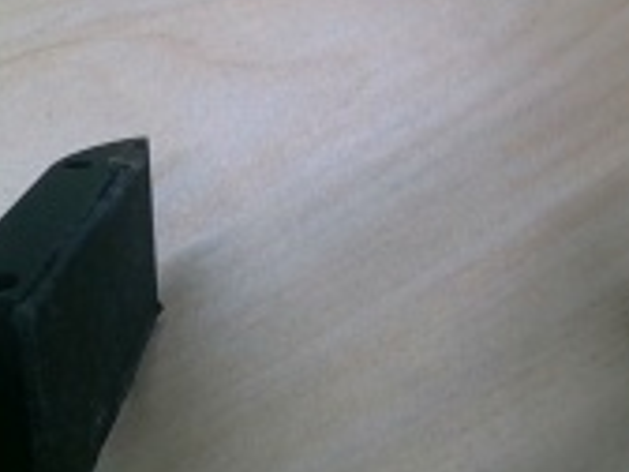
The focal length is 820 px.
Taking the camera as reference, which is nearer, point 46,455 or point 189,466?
point 46,455

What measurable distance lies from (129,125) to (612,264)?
0.07 metres

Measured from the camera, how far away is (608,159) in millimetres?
115

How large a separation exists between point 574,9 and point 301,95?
0.05 m

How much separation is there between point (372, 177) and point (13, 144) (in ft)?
0.17

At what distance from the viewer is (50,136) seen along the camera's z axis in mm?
117

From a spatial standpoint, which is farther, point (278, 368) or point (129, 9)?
point (129, 9)

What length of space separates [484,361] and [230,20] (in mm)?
64

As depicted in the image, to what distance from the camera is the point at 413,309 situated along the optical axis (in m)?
0.11

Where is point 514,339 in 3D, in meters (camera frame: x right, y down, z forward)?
(0.026, 0.013, 0.105)

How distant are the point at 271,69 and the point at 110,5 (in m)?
0.03

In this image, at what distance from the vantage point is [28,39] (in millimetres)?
123

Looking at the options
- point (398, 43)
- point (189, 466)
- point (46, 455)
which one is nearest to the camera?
point (46, 455)

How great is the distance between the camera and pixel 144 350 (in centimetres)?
9.9

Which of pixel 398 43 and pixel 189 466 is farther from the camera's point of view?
pixel 398 43

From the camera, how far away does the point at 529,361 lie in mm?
104

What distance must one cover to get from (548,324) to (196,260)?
0.154ft

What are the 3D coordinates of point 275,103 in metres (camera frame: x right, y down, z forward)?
(-0.006, -0.020, 0.119)

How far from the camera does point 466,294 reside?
0.11m

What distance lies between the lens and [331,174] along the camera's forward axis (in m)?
0.11

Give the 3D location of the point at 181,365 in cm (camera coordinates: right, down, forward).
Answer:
(-1.7, 1.6, 10.5)

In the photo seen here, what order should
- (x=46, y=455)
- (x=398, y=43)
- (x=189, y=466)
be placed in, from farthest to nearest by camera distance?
(x=398, y=43) → (x=189, y=466) → (x=46, y=455)

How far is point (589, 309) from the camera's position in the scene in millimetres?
106
